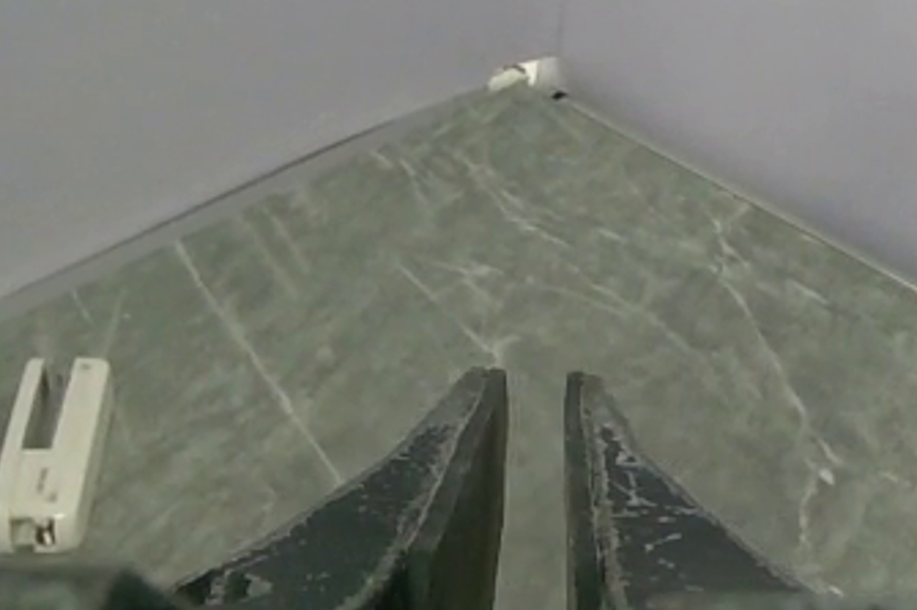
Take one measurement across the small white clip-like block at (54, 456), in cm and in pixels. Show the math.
Physical size ≈ 4.3 cm
Endpoints: (2, 445), (96, 465)
Size in pixels = √((96 − 2)² + (465 − 445)²) = 96 px
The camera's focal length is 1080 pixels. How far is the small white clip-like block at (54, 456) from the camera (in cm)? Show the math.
Distance from the camera = focal length × physical size / size in pixels = 1080 × 4.3 / 96 = 48.4 cm
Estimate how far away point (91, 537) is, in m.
0.479
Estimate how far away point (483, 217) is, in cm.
71.2
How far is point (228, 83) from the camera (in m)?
0.659
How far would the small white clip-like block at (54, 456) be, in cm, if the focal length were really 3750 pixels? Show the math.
Distance from the camera = focal length × physical size / size in pixels = 3750 × 4.3 / 96 = 168.0 cm
